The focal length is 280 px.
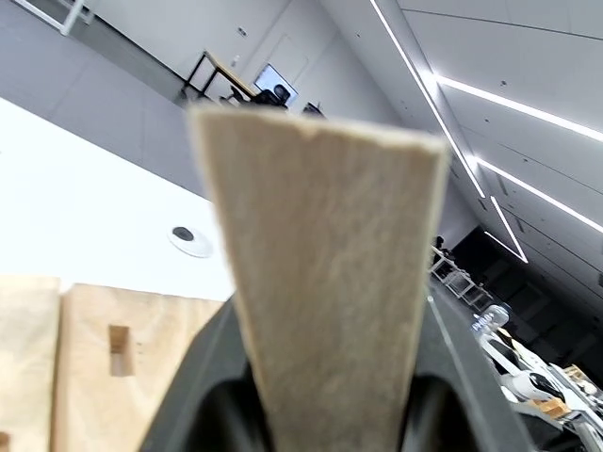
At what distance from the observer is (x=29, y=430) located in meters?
0.15

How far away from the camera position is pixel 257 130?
0.04 m

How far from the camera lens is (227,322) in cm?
6.4

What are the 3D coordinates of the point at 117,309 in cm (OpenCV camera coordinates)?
(-15.5, 5.4, 22.8)

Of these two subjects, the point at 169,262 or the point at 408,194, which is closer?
the point at 408,194

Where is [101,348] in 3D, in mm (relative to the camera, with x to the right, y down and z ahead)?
(-148, 76, 200)

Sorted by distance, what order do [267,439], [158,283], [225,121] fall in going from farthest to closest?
1. [158,283]
2. [267,439]
3. [225,121]

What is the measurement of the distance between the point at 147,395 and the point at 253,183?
217 millimetres

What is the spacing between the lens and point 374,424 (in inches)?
2.29

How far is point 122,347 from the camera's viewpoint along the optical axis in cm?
21.0

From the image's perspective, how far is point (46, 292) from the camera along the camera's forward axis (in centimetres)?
20.9

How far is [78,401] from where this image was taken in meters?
0.17

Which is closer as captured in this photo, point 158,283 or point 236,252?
point 236,252

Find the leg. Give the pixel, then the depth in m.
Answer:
(320, 282), 0.048 m

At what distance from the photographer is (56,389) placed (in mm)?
168

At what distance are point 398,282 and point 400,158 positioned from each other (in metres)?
0.02

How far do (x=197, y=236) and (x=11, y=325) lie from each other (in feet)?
0.80

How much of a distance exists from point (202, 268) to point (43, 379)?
0.688ft
